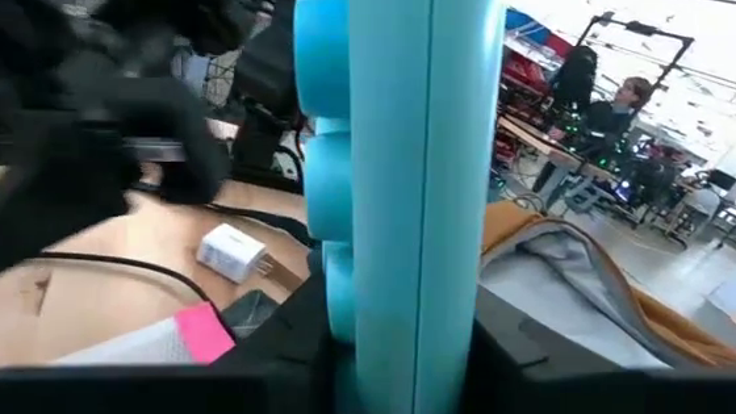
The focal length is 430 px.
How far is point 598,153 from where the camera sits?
3.782 metres

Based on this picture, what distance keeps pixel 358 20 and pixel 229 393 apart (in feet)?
0.143

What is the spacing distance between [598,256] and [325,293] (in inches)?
16.64

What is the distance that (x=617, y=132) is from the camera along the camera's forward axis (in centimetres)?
368.8

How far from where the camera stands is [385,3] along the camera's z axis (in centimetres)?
5.0

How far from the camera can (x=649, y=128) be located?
12.166 ft

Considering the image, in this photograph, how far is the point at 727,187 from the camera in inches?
143.33

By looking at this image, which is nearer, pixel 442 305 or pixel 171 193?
pixel 442 305

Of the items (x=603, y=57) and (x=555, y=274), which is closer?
(x=555, y=274)

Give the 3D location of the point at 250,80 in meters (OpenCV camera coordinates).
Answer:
(-0.128, -0.137, 0.454)

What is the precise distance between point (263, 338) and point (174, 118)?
0.441 feet

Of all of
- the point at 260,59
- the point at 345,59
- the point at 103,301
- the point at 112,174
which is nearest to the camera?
the point at 345,59

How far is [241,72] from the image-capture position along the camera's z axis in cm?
45.4

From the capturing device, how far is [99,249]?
0.314m

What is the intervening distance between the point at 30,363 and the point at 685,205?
4.587 m

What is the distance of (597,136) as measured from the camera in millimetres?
3695

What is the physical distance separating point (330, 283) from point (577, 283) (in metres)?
0.431

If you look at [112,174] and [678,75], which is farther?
[678,75]

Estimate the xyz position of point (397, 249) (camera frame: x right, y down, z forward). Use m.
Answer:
(0.004, 0.006, 0.060)

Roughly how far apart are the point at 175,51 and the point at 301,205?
262 millimetres

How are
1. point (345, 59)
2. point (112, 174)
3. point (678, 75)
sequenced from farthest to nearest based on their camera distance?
point (678, 75) > point (112, 174) > point (345, 59)

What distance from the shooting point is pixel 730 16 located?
3.410m

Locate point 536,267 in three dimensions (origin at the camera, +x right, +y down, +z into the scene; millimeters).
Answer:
(173, 62, 445)
